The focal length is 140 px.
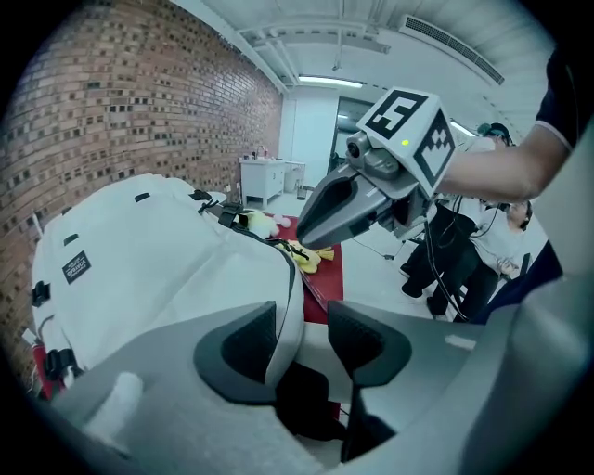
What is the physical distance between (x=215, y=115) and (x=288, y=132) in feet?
7.55

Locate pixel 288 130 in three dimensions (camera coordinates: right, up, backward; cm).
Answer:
(-26.0, 256.7, -304.0)

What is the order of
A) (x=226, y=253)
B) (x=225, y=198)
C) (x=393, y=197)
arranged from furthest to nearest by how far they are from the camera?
(x=225, y=198) → (x=226, y=253) → (x=393, y=197)

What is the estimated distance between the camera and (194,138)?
1.07 metres

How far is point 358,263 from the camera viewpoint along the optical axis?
1.34 meters

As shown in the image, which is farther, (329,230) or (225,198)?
(225,198)

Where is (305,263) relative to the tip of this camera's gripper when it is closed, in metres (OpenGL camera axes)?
(0.004, 0.002, -0.119)

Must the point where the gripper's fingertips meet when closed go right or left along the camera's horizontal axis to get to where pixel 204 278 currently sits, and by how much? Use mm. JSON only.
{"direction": "left", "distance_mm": 110}

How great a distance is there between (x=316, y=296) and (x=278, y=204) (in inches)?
97.31

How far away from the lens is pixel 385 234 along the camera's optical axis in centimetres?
199.6

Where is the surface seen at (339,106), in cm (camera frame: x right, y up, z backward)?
(100.6, 314.8, -269.4)

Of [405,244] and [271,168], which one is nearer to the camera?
[405,244]

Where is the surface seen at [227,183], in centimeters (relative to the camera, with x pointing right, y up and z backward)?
(-101.8, 71.6, -183.1)

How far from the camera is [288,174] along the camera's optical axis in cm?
312.0

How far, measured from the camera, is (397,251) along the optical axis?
1.57 metres

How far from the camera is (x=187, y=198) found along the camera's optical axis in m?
0.22

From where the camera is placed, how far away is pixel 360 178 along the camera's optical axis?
13.6cm

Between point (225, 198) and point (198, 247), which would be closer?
point (198, 247)

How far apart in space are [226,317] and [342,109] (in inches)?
167.37

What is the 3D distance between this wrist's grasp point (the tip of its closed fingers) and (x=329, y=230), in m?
0.07

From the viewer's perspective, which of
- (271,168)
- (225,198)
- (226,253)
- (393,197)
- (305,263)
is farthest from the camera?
(271,168)

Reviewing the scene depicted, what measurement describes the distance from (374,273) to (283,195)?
2.45 metres

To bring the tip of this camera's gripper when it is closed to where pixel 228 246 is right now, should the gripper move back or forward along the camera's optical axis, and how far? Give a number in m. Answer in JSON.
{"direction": "forward", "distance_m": 0.069}

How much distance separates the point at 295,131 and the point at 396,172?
3847 mm

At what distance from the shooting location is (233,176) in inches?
75.25

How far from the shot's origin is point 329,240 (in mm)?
142

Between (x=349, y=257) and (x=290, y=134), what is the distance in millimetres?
3281
